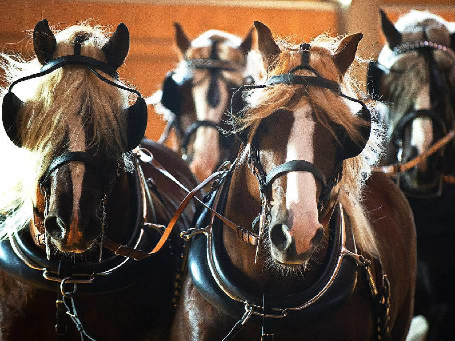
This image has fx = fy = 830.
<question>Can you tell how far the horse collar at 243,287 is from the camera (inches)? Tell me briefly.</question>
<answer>From the viewpoint of this photo, the horse collar at 243,287 is 90.7 in away.</answer>
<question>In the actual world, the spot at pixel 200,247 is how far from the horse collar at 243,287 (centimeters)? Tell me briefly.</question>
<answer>The spot at pixel 200,247 and the horse collar at 243,287 are 19.9 cm apart.</answer>
